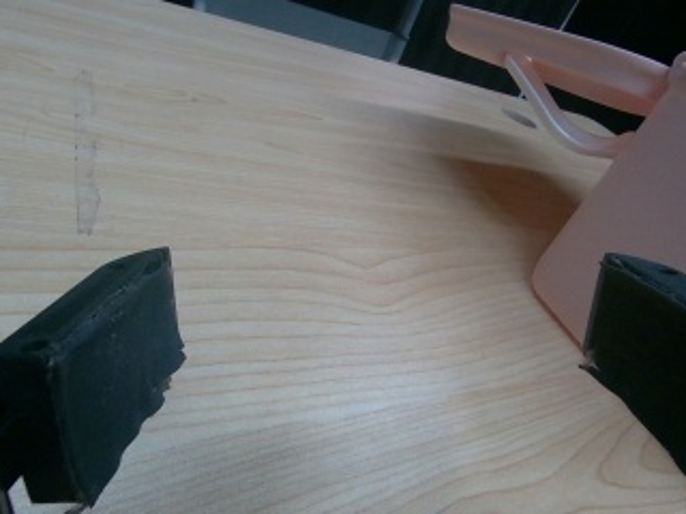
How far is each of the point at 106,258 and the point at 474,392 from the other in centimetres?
15.4

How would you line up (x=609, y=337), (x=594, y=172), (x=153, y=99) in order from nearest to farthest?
(x=609, y=337)
(x=153, y=99)
(x=594, y=172)

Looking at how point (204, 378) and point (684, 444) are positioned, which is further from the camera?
point (204, 378)

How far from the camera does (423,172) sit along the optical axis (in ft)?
1.102

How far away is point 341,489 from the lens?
0.140 m

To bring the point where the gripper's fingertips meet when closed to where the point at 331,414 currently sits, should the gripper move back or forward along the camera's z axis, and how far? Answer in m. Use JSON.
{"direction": "forward", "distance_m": 0.045}

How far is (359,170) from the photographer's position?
0.991ft

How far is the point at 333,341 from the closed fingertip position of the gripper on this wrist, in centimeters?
7.5

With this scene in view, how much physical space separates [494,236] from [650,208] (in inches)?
3.82

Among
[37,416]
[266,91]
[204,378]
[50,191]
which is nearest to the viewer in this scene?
[37,416]

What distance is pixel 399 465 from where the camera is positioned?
0.153 m

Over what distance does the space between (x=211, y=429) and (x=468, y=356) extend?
116 mm

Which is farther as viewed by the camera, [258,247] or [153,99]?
[153,99]

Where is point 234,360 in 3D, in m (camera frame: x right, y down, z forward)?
(-0.037, 0.036, 0.161)

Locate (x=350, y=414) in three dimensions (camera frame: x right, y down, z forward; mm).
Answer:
(3, 55, 161)

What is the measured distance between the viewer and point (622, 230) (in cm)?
22.4

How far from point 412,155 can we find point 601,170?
27.6cm

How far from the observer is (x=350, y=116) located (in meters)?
0.366

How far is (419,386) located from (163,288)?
0.408 feet

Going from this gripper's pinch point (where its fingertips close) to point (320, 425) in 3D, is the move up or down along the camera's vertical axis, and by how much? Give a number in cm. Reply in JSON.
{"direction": "down", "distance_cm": 4.8}

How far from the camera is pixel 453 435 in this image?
0.557 ft

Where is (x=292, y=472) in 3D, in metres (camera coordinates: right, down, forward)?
(-0.015, 0.064, 0.138)

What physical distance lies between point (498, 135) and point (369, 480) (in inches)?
15.81

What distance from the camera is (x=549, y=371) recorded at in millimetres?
217

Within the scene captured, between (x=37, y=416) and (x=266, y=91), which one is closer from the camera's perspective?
(x=37, y=416)

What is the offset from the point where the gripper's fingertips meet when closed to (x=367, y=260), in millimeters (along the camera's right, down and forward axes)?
(4, -6, 118)

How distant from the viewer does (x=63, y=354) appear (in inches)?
2.28
